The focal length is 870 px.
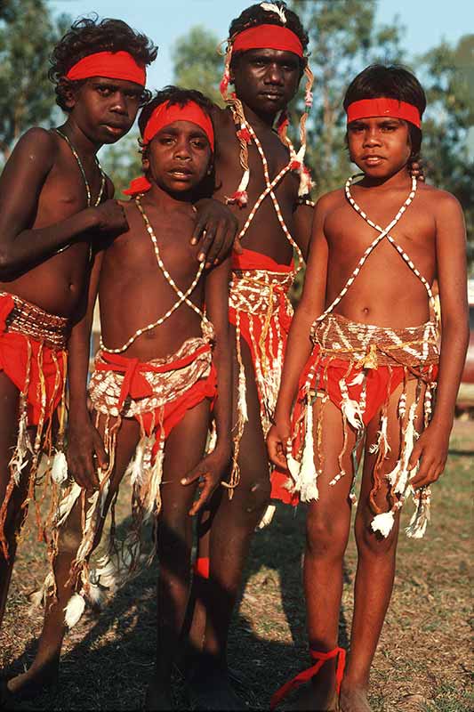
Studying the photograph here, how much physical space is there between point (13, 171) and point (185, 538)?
1460mm

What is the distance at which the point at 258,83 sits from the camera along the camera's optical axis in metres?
3.82

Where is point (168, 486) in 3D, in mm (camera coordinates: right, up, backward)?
(-258, -490, -3270)

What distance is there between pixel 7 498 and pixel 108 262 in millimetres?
963

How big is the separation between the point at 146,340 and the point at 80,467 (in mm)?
539

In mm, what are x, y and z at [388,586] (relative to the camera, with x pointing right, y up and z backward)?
(587, -896, -3373)

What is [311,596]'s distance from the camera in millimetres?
3309

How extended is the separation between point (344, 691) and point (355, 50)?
25.0 m

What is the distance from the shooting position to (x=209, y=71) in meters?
32.9

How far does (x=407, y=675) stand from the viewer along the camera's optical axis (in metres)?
3.78

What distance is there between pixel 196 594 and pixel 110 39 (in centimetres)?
231

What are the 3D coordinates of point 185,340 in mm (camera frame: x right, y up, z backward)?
(-199, 60, -3348)

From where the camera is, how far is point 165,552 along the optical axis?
126 inches

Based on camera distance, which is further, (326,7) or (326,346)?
(326,7)

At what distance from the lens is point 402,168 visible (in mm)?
3420

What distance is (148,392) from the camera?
328 cm

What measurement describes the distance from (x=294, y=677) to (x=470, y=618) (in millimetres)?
1535

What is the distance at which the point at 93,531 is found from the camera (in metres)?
3.29

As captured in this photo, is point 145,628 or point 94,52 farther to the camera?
point 145,628

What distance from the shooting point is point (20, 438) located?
10.3 ft

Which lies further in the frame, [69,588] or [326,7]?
[326,7]

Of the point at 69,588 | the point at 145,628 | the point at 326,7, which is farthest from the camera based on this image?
the point at 326,7

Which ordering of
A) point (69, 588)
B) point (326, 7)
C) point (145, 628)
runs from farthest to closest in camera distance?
point (326, 7)
point (145, 628)
point (69, 588)
